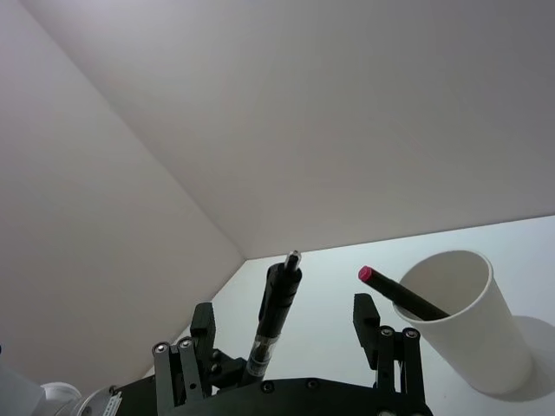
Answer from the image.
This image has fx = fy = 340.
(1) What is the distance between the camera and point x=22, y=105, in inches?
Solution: Close to 27 in.
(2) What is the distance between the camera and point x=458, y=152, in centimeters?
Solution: Somewhere near 45 cm.
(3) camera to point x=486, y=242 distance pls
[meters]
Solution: Estimated at 0.47 m.
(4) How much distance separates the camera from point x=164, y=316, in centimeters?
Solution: Around 82 cm.
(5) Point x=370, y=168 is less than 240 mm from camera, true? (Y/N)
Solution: N
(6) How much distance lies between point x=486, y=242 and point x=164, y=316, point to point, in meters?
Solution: It comes to 0.69 m.
